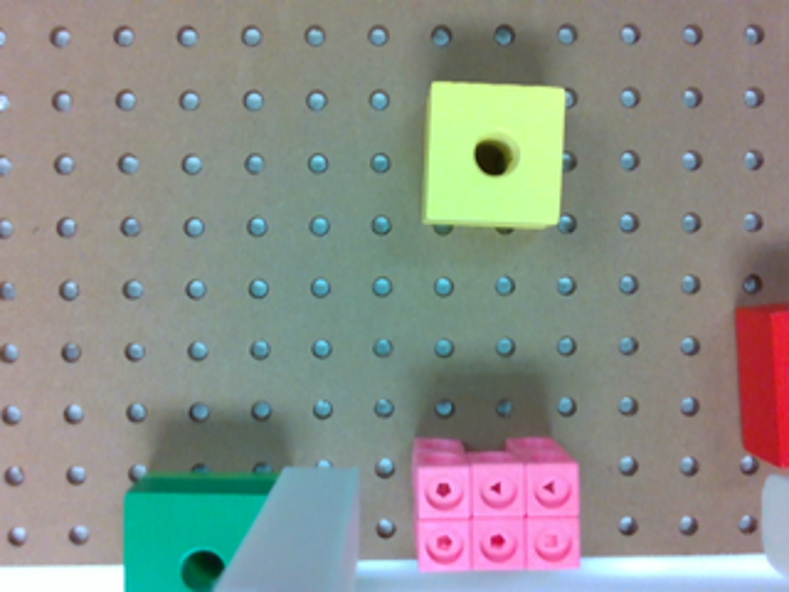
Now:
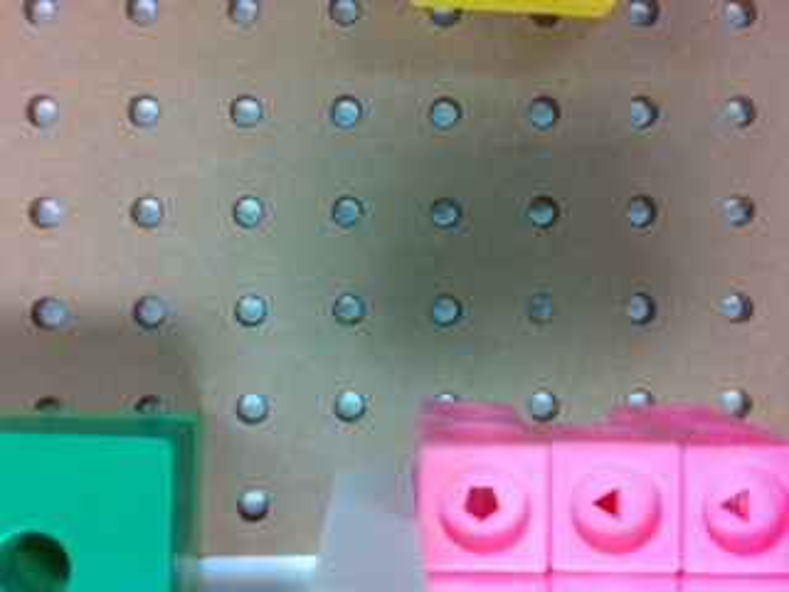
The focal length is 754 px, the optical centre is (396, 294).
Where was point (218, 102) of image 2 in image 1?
[303, 282]
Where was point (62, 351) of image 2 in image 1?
[208, 436]
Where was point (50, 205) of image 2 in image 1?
[199, 345]
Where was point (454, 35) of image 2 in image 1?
[449, 241]
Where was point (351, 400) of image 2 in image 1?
[385, 463]
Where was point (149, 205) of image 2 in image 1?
[260, 345]
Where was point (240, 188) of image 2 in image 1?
[317, 334]
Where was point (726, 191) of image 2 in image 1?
[619, 334]
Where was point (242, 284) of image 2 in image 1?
[318, 394]
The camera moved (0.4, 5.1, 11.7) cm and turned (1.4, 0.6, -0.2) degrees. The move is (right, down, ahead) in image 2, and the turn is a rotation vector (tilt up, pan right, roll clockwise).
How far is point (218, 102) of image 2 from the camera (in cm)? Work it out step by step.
Same point in image 1: (303, 282)
Lens distortion: small
Corrected for the turn = (303, 282) rotated by (-1.4, -0.6, 0.2) degrees = (295, 300)
Shift in y = 300 - 102 = 198 px
Pixels from centre = 300 - 294 = 6 px
Depth = (focal length × move down - pixels from centre × move ahead) / shift = (754 × 5.1 - 6 × 11.7) / 198 = (3845.4 - 70.2) / 198 = 3775.2 / 198 = 19.1 cm
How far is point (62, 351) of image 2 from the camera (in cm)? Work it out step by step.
Same point in image 1: (208, 436)
Lens distortion: small
Corrected for the turn = (208, 436) rotated by (-1.4, -0.6, 0.2) degrees = (198, 455)
Shift in x = 198 - 62 = 136 px
Pixels from centre = 198 - 396 = -198 px
Depth = (focal length × move right - pixels from centre × move ahead) / shift = (754 × 0.4 - (-198) × 11.7) / 136 = (301.6 - (-2316.6)) / 136 = 2618.2 / 136 = 19.3 cm
